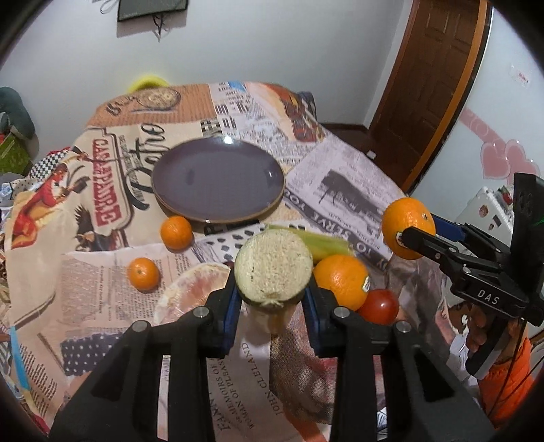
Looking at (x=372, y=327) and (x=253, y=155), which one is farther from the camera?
(x=253, y=155)

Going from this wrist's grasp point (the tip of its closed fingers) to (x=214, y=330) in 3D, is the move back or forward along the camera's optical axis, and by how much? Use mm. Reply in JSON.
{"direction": "back", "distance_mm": 63}

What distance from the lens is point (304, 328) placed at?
18.7 centimetres

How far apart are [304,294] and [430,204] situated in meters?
1.36

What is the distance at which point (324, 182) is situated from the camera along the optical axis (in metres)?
0.35

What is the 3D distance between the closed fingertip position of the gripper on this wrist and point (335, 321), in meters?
0.07

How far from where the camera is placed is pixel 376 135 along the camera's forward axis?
1922 millimetres

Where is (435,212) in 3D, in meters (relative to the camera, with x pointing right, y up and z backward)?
(0.991, 0.041, -0.998)

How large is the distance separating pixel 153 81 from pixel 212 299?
133.4cm

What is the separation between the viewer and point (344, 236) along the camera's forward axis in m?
0.28

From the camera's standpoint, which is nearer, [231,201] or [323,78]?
[231,201]

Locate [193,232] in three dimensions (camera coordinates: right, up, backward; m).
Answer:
(-0.095, -0.016, -0.240)

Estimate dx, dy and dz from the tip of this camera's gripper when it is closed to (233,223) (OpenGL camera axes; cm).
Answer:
(-4.8, 2.9, -12.4)

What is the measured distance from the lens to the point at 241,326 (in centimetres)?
17.6

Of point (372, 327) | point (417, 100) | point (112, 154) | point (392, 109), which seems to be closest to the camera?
point (372, 327)

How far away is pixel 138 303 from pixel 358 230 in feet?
1.00

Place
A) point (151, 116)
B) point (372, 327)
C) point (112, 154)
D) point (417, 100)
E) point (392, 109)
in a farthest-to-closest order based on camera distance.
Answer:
point (392, 109), point (417, 100), point (151, 116), point (112, 154), point (372, 327)

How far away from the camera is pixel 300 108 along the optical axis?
1.952ft

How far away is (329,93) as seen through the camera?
1.55m

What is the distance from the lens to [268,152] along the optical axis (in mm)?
341

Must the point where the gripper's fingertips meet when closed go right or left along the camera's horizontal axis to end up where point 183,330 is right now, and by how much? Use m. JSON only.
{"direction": "left", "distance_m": 0.031}

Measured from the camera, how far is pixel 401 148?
1.70 metres

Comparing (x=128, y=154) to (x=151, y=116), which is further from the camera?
(x=151, y=116)

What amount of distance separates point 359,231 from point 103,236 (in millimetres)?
355

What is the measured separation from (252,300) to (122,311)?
0.17m

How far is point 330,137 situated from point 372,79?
1.82 metres

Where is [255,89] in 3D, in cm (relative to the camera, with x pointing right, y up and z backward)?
(-5.3, 38.3, -53.4)
